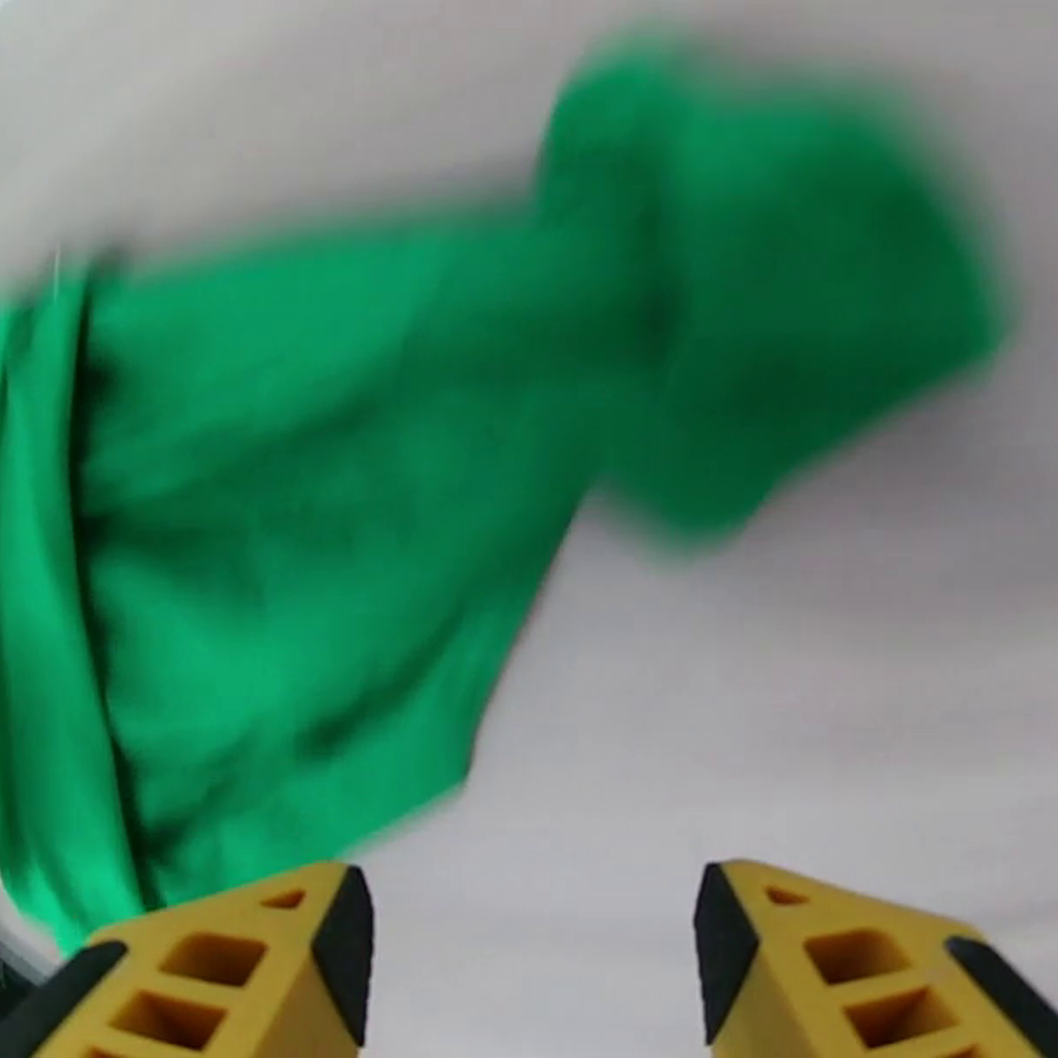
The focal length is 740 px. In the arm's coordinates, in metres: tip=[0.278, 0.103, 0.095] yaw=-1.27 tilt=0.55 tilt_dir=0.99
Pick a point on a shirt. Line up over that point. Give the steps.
Shirt: pixel (326, 522)
Where the gripper would land: (688, 723)
Offset right in the image ≈ -0.090 m
Offset up in the image ≈ 0.048 m
Image right, in the arm's axes = (cos(yaw), sin(yaw)) = (cos(-1.27), sin(-1.27)) = (0.296, -0.955)
Image up, in the arm's axes = (-sin(yaw), cos(yaw)) = (0.955, 0.296)
Move = offset right * image right + offset up * image up = -0.090 * (0.296, -0.955) + 0.048 * (0.955, 0.296) = (0.019, 0.100) m
Target = tip + move = (0.278, 0.103) + (0.019, 0.100) = (0.297, 0.203) m
Length of the move = sqrt(0.019^2 + 0.100^2) = 0.102 m
Lined up before moving (within 0.02 m)? 0.102 >= 0.02, so no
